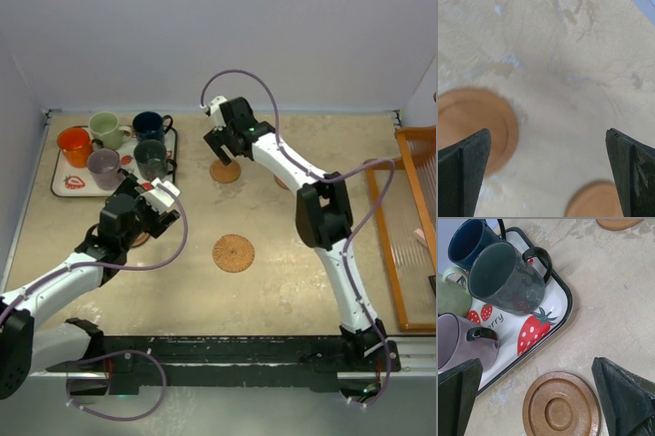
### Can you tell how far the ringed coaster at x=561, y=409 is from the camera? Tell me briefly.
The depth at the ringed coaster at x=561, y=409 is 25.4 cm.

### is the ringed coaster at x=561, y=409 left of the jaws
no

